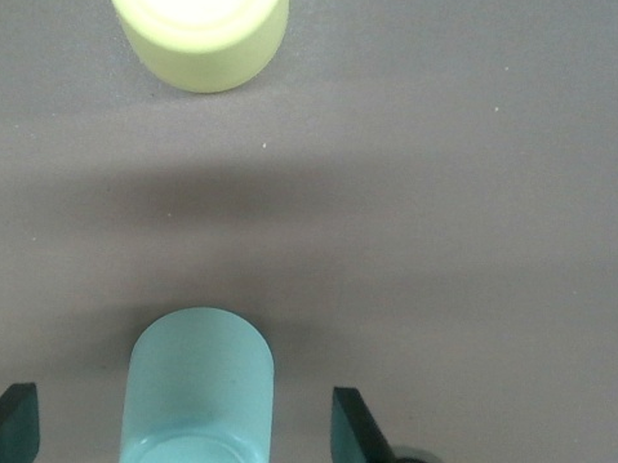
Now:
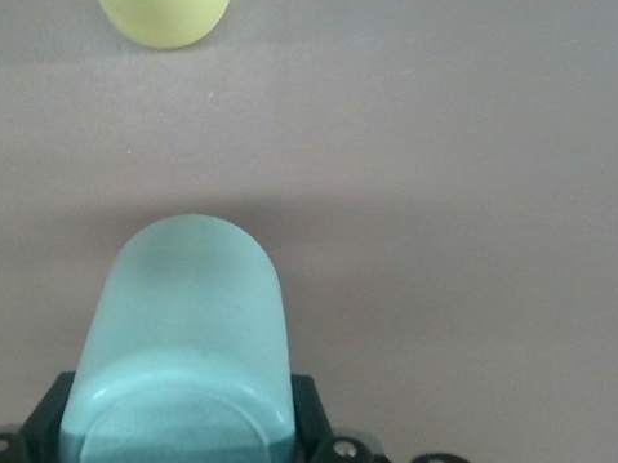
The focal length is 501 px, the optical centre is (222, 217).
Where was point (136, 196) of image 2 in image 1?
[179, 265]
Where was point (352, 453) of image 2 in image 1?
on the gripper
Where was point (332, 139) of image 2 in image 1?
[410, 191]
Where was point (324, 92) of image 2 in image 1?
[401, 136]
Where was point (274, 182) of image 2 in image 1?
[342, 243]
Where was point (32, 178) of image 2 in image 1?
[58, 249]
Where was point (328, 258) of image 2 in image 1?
[406, 327]
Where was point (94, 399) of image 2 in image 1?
moved
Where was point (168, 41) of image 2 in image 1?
[214, 87]
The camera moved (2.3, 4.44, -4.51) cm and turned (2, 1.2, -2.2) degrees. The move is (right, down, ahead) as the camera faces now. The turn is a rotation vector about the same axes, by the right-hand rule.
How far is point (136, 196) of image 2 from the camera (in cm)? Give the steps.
In image 1: (179, 265)
Lens distortion: small
With the camera's turn undone = (179, 265) rotated by (-2, -1.2, 2.2) degrees = (166, 281)
Shift in y = 281 - 196 = 85 px
Pixels from centre = 281 - 217 = 64 px
Depth = (focal length * move down - pixels from centre * move ahead) / shift = (501 * 4.44 - 64 * (-4.51)) / 85 = (2224.44 - (-288.64)) / 85 = 2513.08 / 85 = 29.6 cm
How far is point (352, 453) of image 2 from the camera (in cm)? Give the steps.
In image 1: it moves with the camera, so can't triangulate
Estimated depth: about 11.0 cm
